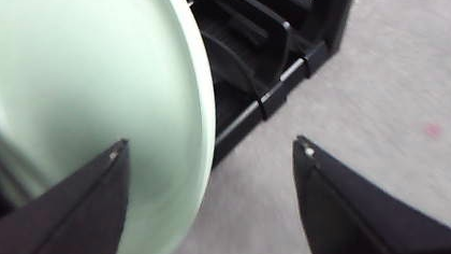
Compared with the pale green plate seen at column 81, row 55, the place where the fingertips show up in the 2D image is lower.
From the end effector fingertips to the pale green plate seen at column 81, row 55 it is 15.1 centimeters.
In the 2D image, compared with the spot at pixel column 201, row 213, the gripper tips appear higher.
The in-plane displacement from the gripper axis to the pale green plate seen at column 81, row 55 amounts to 7.1 centimeters left and 2.0 centimeters down.
